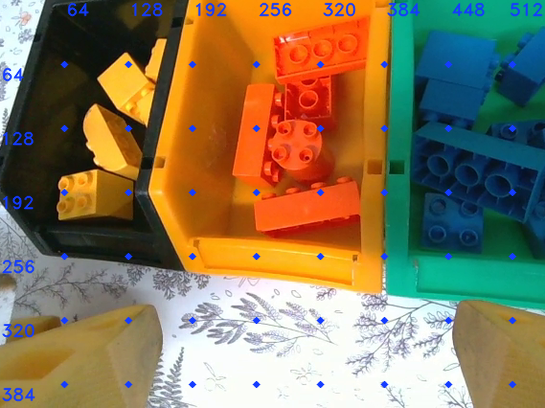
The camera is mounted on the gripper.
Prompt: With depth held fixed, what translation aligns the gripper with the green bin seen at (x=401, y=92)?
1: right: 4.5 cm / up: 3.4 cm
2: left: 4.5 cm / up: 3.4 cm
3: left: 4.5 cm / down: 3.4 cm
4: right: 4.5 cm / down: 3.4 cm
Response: 1: right: 4.5 cm / up: 3.4 cm

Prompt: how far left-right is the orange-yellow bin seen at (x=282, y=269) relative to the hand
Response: left: 1.2 cm

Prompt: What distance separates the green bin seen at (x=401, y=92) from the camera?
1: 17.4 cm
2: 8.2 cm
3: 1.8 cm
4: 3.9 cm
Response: 1: 17.4 cm

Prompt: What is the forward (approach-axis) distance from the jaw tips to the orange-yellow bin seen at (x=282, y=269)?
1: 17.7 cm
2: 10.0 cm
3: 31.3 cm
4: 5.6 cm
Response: 2: 10.0 cm

